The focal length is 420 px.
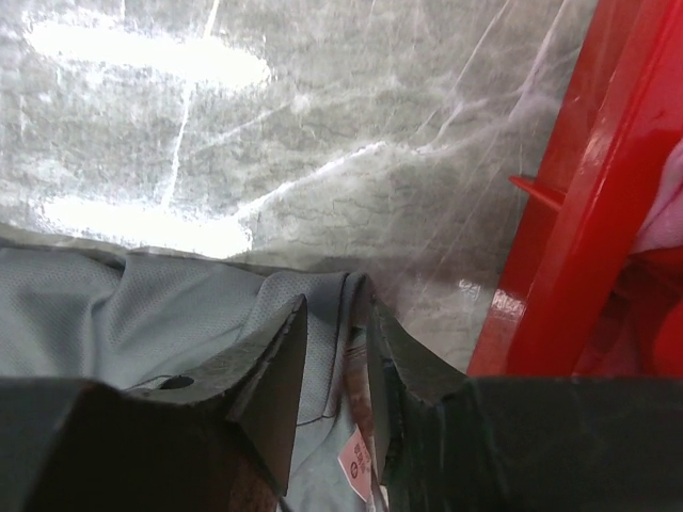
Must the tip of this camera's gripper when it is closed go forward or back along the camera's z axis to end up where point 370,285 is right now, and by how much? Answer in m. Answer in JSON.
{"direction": "forward", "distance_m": 0.036}

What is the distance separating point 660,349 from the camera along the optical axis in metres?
0.079

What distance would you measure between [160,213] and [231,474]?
5.64 inches

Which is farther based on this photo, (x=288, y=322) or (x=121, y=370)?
(x=121, y=370)

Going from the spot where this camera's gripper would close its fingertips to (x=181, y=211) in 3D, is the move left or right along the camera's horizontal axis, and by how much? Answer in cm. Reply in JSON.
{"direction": "left", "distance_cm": 6.7}

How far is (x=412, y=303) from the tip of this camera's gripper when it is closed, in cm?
5.5

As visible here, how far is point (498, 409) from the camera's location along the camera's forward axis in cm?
3.2

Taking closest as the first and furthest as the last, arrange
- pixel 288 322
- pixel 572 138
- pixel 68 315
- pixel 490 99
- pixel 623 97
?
pixel 623 97 < pixel 288 322 < pixel 572 138 < pixel 490 99 < pixel 68 315

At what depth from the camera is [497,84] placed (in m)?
0.157

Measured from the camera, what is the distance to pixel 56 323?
20.3cm

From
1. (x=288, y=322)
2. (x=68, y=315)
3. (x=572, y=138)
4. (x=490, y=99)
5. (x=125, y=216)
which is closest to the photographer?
(x=288, y=322)

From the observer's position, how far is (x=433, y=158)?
0.168 m

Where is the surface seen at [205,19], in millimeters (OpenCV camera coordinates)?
(-53, -86, 153)

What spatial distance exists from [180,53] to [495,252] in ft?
0.492

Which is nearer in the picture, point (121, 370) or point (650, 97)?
point (650, 97)

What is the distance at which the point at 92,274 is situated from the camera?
19.1 centimetres

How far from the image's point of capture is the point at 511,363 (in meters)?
0.116

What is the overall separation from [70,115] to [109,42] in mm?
34

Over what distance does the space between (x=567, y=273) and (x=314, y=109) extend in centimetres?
11.0

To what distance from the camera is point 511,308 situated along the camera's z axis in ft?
0.512

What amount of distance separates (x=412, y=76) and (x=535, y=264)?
8.2 cm

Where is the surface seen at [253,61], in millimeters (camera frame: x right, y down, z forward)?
(-36, -73, 158)

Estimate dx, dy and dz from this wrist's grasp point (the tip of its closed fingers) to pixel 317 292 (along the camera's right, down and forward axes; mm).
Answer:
(-8, -2, 26)

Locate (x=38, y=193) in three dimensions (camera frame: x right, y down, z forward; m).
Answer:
(-0.135, -0.026, 0.180)

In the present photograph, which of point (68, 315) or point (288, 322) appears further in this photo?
point (68, 315)

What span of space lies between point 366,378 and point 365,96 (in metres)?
0.129

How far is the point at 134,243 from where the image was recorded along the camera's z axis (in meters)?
0.187
